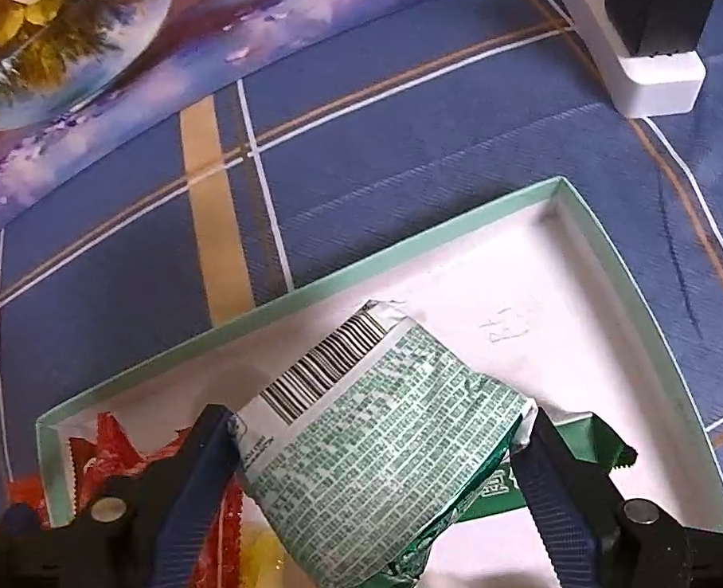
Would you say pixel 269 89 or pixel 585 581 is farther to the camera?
pixel 269 89

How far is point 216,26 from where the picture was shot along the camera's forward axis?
0.841 ft

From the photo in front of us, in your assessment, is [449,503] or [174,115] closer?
[449,503]

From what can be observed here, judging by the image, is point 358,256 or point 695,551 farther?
point 358,256

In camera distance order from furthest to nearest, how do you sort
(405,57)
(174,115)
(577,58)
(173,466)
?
1. (174,115)
2. (405,57)
3. (577,58)
4. (173,466)

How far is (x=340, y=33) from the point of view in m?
0.28

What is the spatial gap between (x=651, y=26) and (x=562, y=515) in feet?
0.69

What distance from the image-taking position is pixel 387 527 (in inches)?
3.55

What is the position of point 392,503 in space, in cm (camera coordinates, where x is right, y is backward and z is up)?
(0.6, -9.3, -4.2)

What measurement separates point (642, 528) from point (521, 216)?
0.512 feet

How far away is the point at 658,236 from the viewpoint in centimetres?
19.6

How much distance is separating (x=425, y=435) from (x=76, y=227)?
0.30m

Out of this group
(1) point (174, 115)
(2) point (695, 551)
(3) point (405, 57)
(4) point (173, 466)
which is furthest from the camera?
(1) point (174, 115)

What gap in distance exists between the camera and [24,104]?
0.25 m

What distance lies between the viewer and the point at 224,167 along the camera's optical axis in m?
0.27

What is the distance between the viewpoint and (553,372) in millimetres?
192

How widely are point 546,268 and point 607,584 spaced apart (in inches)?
6.32

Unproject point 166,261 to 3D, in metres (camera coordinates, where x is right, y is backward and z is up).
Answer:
(-0.112, -0.264, 0.018)

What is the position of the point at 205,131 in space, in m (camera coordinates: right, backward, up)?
(-0.099, -0.286, 0.102)

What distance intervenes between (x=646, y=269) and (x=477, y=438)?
5.75 inches

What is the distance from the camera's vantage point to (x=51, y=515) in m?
0.20

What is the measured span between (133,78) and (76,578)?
295 mm

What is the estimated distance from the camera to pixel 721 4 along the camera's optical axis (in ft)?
0.71
